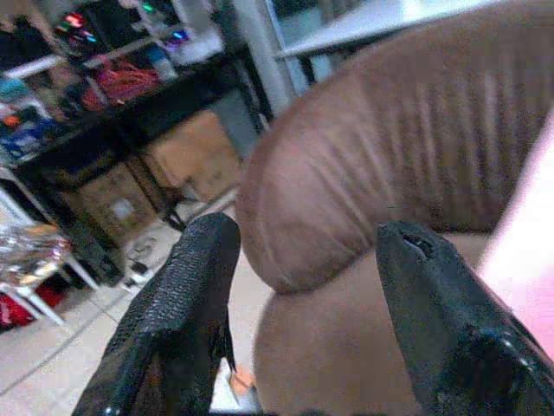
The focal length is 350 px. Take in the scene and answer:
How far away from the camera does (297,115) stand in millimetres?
689

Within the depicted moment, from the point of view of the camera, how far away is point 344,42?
0.88m

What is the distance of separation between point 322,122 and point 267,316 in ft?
1.30

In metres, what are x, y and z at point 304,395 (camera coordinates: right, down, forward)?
(0.038, 0.280, 0.526)

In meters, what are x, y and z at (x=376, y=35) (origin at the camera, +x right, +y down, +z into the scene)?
(0.226, -0.401, 0.817)

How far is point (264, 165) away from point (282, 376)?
1.210 feet

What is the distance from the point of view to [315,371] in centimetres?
54.5

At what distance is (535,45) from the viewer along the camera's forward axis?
54.0 centimetres

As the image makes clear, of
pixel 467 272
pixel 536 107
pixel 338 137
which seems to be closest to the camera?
pixel 467 272

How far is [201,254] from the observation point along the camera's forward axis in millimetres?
73

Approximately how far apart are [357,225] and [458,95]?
0.966 feet

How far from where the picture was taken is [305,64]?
3.384 ft

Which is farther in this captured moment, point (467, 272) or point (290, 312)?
point (290, 312)

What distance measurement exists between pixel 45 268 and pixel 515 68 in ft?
5.84

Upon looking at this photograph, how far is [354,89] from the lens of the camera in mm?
679

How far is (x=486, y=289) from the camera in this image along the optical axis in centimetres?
6.6

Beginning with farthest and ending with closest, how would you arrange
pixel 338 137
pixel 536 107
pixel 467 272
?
1. pixel 338 137
2. pixel 536 107
3. pixel 467 272

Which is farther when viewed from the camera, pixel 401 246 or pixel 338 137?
pixel 338 137

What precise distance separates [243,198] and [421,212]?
352 millimetres

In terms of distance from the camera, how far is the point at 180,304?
6.2 centimetres

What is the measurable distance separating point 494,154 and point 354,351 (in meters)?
0.40

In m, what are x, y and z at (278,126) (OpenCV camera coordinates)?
(-0.002, -0.160, 0.698)

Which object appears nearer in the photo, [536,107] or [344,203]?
[536,107]
